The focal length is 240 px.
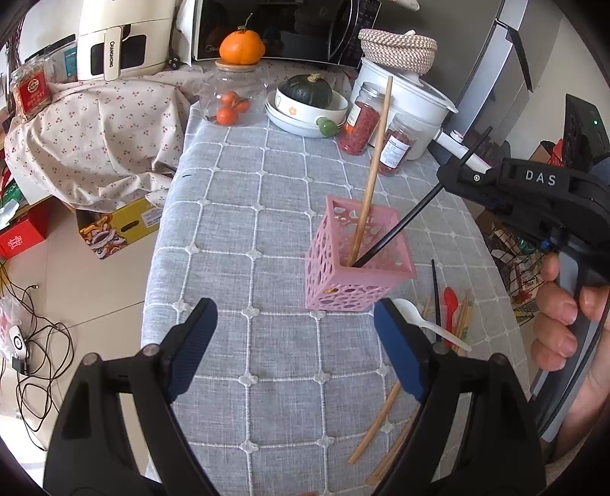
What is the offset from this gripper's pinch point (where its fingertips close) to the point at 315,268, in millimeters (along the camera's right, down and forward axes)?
(20, -7, 97)

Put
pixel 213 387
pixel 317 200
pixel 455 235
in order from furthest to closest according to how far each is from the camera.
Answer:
pixel 455 235, pixel 317 200, pixel 213 387

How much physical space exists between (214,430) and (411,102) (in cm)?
55.2

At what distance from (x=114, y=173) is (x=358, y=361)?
587 millimetres

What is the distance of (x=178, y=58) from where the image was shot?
36.7 centimetres

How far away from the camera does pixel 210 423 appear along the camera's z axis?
5.95 inches

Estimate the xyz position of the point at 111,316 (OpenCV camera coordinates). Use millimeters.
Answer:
(-454, 190, 427)

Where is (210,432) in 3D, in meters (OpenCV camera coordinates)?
(-0.075, 0.171, 0.146)

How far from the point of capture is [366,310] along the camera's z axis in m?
0.25

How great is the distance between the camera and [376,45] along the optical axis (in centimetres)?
32.1

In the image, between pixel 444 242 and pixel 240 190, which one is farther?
pixel 444 242

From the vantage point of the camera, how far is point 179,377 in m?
0.07

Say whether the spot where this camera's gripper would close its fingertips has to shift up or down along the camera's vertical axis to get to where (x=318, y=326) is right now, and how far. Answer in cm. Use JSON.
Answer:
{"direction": "down", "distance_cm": 5.5}

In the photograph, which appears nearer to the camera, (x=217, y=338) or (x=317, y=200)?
(x=217, y=338)

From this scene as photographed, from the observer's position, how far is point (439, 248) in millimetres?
343

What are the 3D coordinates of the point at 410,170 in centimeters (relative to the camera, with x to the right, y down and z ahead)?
(25.6, -15.2, 45.7)

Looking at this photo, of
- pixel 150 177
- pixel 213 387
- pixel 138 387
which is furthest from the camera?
pixel 150 177

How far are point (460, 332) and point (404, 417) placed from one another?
147mm

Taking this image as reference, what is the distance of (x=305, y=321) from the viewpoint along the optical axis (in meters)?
0.23

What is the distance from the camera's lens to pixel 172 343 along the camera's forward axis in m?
0.07

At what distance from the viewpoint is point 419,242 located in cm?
33.9

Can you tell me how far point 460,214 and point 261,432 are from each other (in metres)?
0.52

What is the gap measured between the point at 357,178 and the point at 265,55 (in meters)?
0.35

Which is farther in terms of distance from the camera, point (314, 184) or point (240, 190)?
point (314, 184)

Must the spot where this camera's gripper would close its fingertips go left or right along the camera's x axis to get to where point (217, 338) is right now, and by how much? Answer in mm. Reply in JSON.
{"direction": "left", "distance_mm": 74}

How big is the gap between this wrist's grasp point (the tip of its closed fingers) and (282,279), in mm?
126

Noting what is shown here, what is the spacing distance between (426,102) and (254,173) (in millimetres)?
346
